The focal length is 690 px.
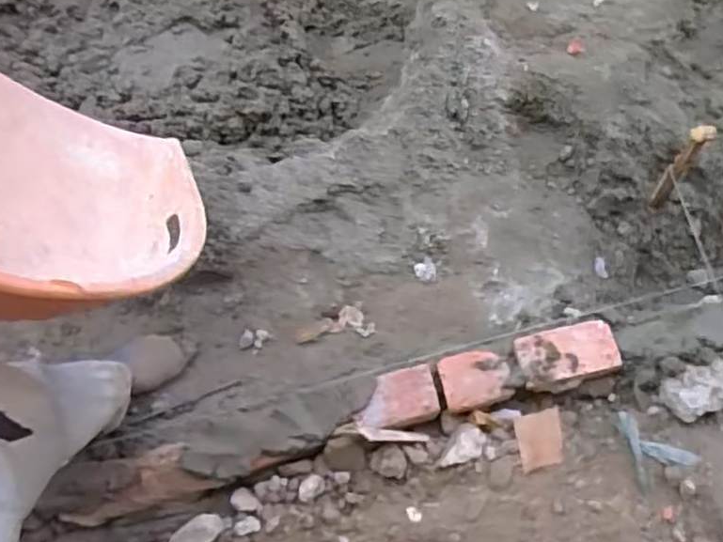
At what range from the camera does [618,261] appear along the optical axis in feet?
4.207

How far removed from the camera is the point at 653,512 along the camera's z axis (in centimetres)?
101.7

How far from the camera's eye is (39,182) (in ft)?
3.166

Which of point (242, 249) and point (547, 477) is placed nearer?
point (547, 477)

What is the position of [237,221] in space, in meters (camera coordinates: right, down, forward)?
(-0.214, -0.092, 1.296)

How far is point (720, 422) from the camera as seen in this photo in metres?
1.089

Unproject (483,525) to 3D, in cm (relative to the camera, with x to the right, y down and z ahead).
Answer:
(18.6, 37.5, 102.1)

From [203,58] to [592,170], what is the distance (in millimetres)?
875

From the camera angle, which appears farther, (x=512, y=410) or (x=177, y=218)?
(x=512, y=410)

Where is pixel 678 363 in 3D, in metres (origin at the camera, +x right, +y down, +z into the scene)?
(0.507, 0.147, 1.045)

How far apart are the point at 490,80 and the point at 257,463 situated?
79.2cm

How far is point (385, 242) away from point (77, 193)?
0.526 metres

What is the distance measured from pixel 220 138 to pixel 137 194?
0.397 m

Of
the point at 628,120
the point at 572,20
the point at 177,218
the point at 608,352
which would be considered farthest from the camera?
the point at 572,20

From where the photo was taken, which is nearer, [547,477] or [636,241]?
[547,477]

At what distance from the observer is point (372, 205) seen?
4.267 ft

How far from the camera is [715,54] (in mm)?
1320

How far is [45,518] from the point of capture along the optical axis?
1139 mm

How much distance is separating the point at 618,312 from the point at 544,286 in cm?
14.6

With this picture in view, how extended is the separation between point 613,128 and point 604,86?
0.085 m

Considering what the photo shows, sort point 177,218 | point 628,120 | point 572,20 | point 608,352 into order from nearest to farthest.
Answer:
point 177,218
point 608,352
point 628,120
point 572,20

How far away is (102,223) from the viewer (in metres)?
0.968

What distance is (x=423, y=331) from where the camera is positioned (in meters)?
1.213
